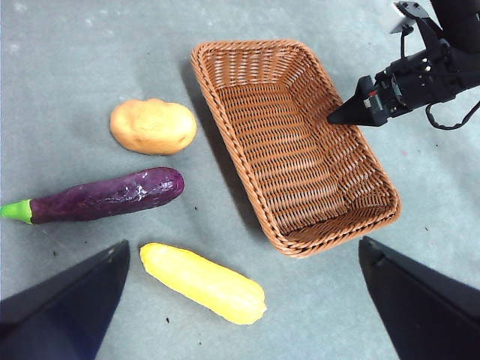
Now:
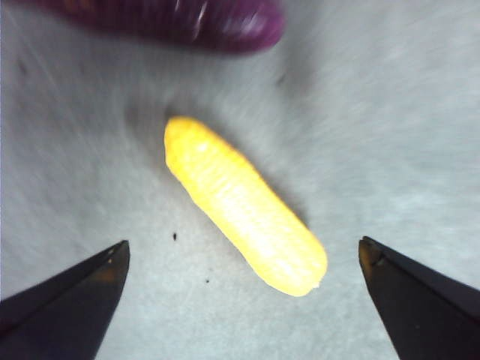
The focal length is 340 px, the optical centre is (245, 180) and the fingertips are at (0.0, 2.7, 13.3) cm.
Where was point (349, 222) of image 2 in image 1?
[274, 270]
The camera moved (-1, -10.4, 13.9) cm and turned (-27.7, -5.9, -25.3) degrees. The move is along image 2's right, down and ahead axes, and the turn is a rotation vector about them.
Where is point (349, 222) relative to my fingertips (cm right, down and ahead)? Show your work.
Match in image 1: (274, 270)
Lens distortion: small
With the camera's turn undone = (274, 270) rotated by (27.7, 5.9, 25.3) degrees = (303, 119)
Parallax in y = 119 − 222 = -103 px
Pixels from centre = 119 − 180 = -61 px
Depth = (focal length × move down − pixels from centre × move ahead) / parallax = (340 × (-10.4) − (-61) × 13.9) / (-103) = (-3536 − (-847.9)) / (-103) = -2688.1 / (-103) = 26.1 cm
Right of the camera = (x − centre x) × depth / focal length = (349 − 245) × 26.1 / 340 = 8.0 cm
Down from the camera = (y − centre y) × depth / focal length = (222 − 180) × 26.1 / 340 = 3.2 cm
Offset = (right, down, depth) − fingertips = (8.0, 3.2, 26.1) − (0.0, 2.7, 13.3) = (8.0, 0.5, 12.8) cm
Is that point where the fingertips would close? no
